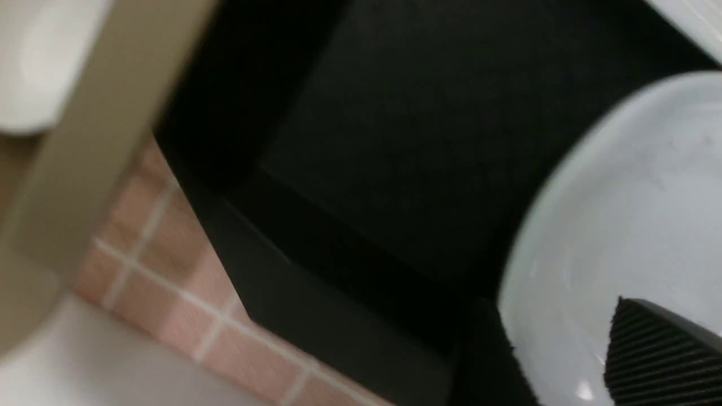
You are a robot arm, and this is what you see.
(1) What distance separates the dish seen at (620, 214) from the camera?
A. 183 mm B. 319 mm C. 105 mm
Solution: A
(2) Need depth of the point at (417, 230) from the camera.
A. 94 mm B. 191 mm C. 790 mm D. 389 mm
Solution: B
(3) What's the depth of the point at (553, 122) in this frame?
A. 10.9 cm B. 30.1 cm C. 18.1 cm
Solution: C
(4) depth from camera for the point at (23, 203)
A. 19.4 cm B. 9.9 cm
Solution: B
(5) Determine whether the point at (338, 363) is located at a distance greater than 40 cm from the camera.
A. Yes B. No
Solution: B
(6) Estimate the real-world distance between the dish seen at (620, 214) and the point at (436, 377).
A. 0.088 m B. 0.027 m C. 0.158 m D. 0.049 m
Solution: A
